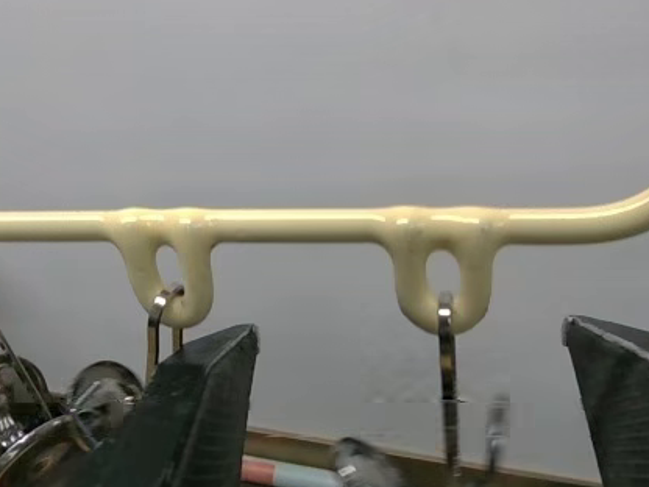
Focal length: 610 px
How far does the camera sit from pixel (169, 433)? Depth: 6.7 cm.
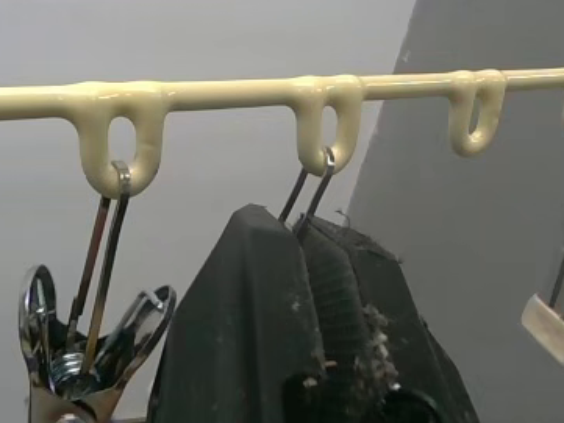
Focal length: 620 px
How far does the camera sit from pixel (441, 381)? Depth: 6.9 cm.
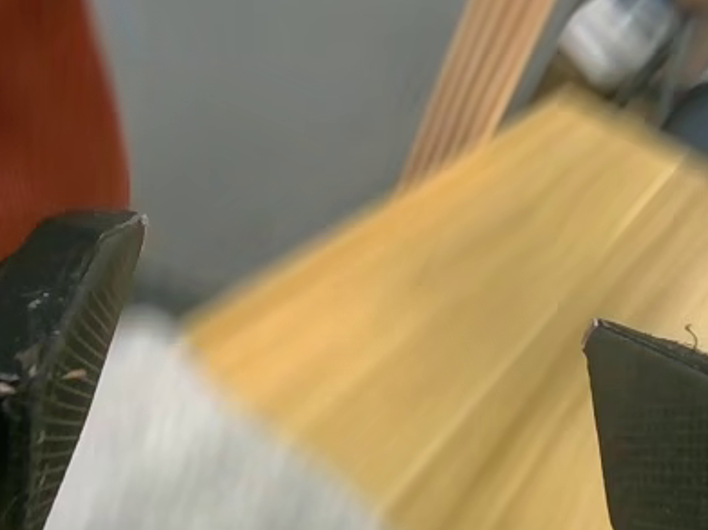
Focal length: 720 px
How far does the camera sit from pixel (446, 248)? Depth: 37.1 cm.
